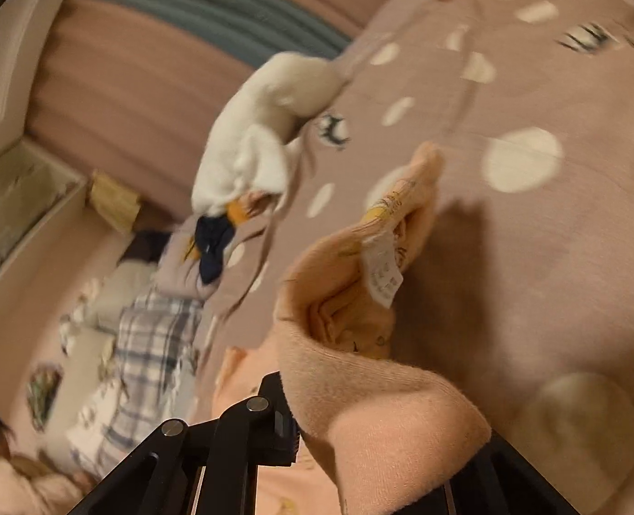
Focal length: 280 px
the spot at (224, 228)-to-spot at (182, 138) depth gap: 54 cm
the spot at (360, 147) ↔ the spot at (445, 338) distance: 38 cm
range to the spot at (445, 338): 15 cm
